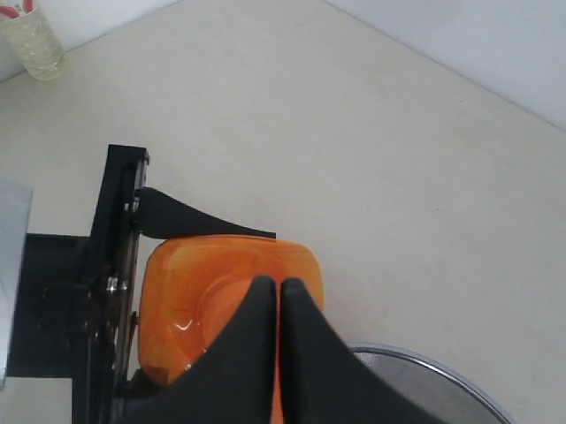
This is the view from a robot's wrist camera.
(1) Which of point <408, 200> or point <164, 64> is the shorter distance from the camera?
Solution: point <408, 200>
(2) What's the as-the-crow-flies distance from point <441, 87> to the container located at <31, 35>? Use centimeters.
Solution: 56.3 centimetres
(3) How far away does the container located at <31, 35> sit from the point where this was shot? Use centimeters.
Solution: 62.3 centimetres
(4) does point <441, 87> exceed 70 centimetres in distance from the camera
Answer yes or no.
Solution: no
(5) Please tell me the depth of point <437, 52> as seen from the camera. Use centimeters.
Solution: 59.1 centimetres
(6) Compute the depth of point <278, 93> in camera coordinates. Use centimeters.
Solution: 56.5 centimetres
